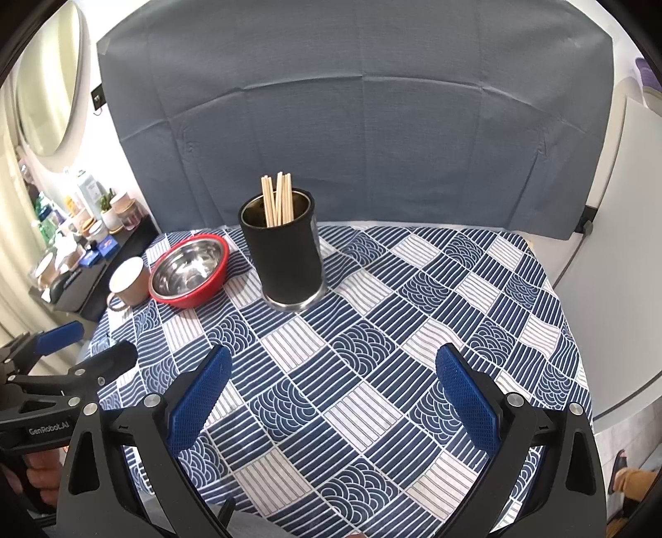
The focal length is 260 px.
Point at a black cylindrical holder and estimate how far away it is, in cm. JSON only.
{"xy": [286, 257], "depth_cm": 33.9}
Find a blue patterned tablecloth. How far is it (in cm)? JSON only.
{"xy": [372, 331], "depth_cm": 37.2}
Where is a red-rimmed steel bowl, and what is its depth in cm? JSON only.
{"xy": [188, 269], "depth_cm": 46.8}
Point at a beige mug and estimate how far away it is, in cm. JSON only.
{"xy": [128, 282], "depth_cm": 39.8}
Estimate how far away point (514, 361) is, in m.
0.299
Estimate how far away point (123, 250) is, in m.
0.493
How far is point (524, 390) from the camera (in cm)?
26.7
